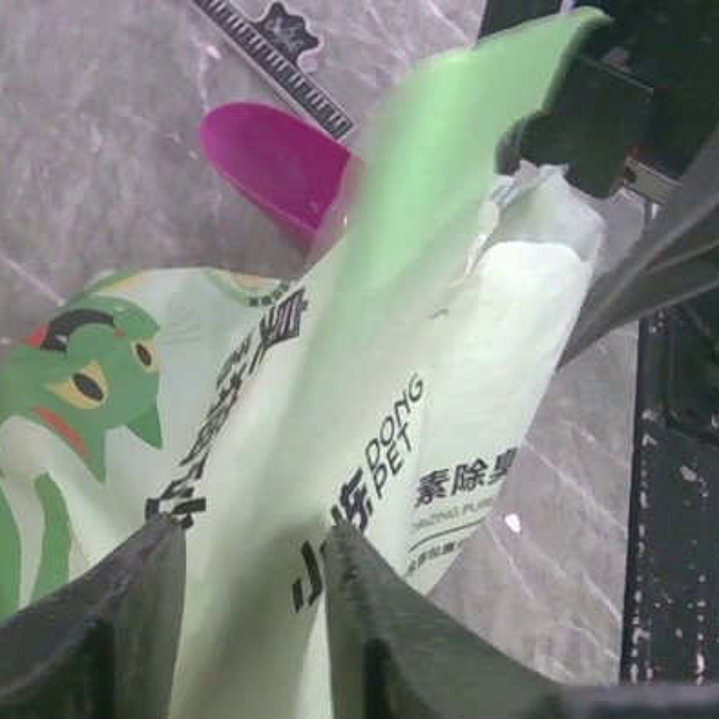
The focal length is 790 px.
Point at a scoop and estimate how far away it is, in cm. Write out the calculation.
Location: (269, 150)
Opposite edges: (223, 106), (330, 206)
Size in pixels = sqrt((330 - 223)**2 + (206 - 106)**2) = 146 px
Physical size ~ 7.4 cm
Distance from the camera = focal length * physical size / size in pixels = 790 * 7.4 / 146 = 40.0 cm
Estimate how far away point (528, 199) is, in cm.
20.2
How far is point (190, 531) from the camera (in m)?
0.17
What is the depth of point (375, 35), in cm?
54.3
